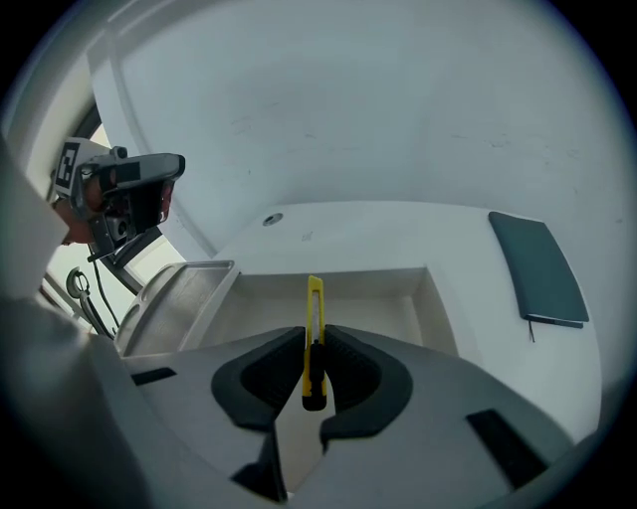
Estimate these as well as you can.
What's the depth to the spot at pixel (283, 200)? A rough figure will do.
The distance from the camera to the spot at pixel (283, 200) is 543 mm.
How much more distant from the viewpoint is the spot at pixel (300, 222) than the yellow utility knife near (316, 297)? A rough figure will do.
The spot at pixel (300, 222) is more remote from the camera than the yellow utility knife near (316, 297) by 254 mm.
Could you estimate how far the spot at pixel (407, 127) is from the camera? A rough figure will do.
Along the camera's viewing axis, the spot at pixel (407, 127) is 427 mm out.
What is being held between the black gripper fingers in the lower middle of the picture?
It is a yellow utility knife.
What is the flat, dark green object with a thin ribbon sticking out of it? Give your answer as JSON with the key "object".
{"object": "notebook"}
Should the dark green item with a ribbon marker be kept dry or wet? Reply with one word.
Dry
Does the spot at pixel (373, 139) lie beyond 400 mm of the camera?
Yes
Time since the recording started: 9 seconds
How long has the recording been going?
The recording has been going for 9 seconds.
